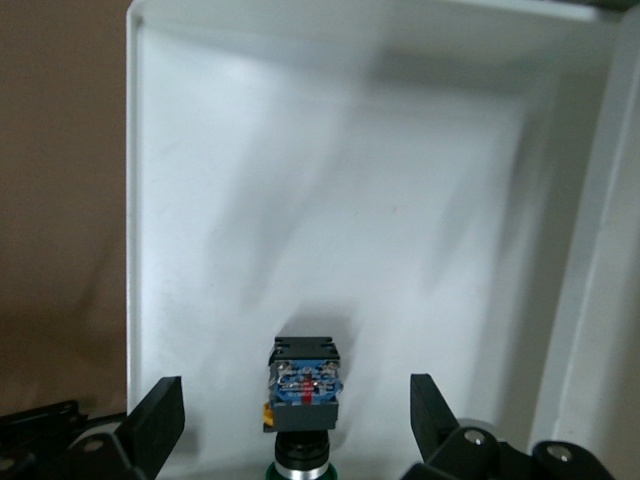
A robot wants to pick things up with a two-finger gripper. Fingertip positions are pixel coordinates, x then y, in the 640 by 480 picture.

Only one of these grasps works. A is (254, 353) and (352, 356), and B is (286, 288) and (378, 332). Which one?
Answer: A

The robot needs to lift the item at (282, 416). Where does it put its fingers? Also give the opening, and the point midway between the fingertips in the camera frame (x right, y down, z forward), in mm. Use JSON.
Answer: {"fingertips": [[246, 374], [354, 374]], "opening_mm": 62, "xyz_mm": [-12, 76, 220]}

